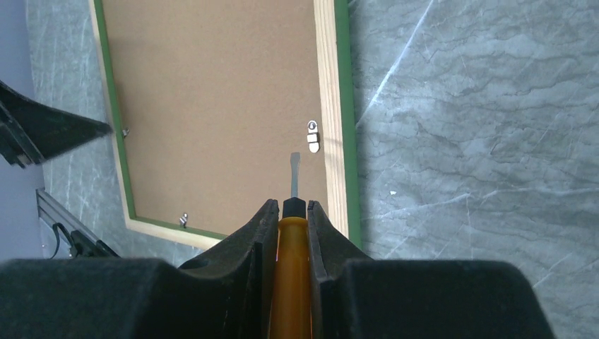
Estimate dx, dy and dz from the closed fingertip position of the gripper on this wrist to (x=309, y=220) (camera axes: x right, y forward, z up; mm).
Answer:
(7, -36, -1)

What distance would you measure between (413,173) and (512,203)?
0.057 metres

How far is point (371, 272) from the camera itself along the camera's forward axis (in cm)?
3.2

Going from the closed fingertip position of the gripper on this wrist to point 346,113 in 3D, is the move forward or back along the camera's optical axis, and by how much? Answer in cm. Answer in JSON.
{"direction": "forward", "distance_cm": 6.1}

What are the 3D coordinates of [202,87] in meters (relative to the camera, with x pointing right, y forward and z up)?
(-0.097, 0.290, 0.077)

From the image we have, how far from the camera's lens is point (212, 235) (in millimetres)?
315

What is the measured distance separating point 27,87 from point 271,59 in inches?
24.76

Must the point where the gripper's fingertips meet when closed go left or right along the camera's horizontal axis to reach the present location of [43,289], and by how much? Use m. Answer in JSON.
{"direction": "left", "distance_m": 0.021}

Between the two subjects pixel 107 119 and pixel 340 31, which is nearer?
pixel 340 31

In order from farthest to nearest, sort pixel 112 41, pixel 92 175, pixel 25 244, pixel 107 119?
pixel 25 244
pixel 92 175
pixel 107 119
pixel 112 41

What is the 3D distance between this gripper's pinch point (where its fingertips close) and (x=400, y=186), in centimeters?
9.1

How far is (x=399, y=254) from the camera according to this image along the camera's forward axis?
0.215 meters

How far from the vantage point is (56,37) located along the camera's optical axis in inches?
19.20

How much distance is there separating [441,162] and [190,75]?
24.0 centimetres

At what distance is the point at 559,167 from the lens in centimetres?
15.8

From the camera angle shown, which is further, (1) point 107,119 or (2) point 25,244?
(2) point 25,244

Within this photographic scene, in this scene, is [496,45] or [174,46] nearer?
[496,45]

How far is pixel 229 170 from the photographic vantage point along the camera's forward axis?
0.287m

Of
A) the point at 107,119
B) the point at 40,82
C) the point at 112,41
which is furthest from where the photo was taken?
the point at 40,82

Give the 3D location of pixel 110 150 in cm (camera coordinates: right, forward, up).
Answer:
(-28.4, 44.4, 2.5)

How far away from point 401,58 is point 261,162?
0.451ft

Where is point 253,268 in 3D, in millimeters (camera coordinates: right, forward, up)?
(-12, 73, -24)

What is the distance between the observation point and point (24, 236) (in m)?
0.673

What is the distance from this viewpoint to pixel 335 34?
200mm

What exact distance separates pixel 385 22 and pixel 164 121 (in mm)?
252

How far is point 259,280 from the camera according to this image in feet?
0.263

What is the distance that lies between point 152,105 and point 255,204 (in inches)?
6.92
